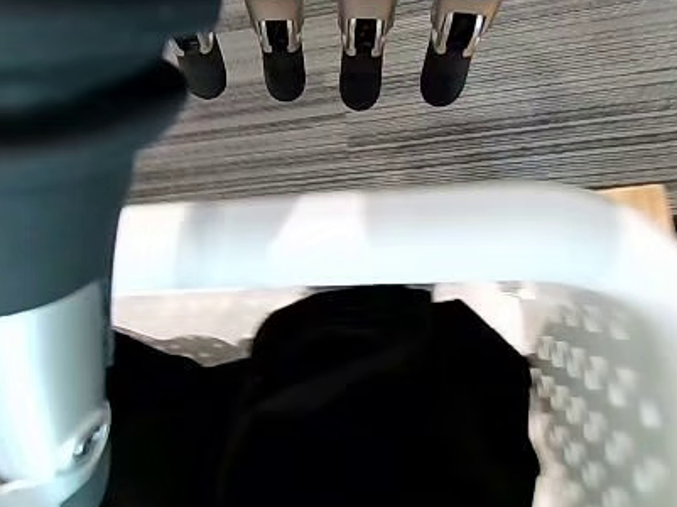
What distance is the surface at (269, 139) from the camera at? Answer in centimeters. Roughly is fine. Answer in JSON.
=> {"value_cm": 67}
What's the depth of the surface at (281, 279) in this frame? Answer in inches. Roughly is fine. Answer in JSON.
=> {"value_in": 4}
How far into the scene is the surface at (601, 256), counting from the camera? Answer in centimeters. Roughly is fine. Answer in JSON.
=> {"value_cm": 10}
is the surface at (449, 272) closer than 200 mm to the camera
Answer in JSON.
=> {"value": true}
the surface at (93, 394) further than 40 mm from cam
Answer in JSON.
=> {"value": true}
